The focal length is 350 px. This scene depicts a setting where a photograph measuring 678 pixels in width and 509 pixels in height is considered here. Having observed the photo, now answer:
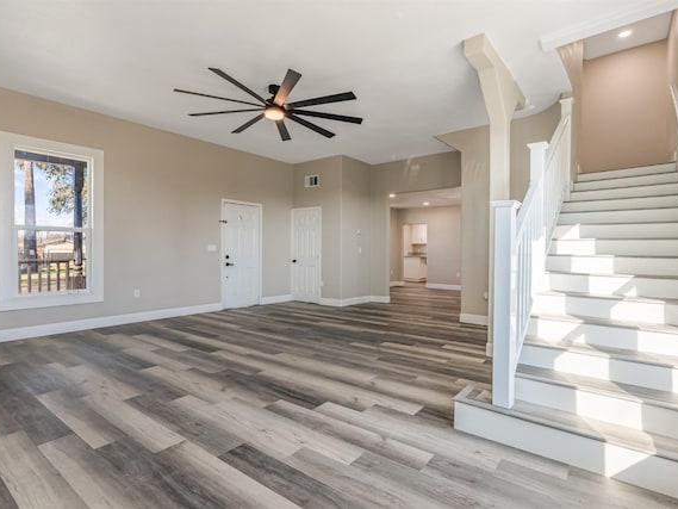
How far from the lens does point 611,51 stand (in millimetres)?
6101

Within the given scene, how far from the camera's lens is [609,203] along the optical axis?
375cm

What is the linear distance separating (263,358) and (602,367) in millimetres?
2940

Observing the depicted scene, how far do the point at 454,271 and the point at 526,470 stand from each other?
912 cm

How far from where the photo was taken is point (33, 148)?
4665 mm

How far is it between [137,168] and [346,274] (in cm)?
412

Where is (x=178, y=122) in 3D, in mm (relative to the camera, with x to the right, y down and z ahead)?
(-2449, -2021, 5466)

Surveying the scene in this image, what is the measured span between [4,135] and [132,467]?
4.69 metres

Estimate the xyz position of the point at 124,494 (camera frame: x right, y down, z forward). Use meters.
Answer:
(-1.00, 1.12, 1.69)

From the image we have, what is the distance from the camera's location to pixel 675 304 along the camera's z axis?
7.53 ft

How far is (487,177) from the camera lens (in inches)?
213

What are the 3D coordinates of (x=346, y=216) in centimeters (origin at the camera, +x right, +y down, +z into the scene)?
(16, -80, 736)

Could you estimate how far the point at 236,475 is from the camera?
5.95 feet

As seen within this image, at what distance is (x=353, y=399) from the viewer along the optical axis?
8.74 ft

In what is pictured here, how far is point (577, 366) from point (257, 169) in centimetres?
652

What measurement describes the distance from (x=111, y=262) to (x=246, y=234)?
2.45 m

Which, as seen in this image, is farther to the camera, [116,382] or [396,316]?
[396,316]

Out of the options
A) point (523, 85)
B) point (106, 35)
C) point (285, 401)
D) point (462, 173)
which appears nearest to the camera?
point (285, 401)

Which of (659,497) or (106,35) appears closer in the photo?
(659,497)

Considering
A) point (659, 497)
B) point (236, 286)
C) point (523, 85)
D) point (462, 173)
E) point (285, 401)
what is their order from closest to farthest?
point (659, 497) → point (285, 401) → point (523, 85) → point (462, 173) → point (236, 286)

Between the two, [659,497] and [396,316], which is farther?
[396,316]

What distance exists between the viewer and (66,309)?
495 cm

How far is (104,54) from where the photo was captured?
3594 mm
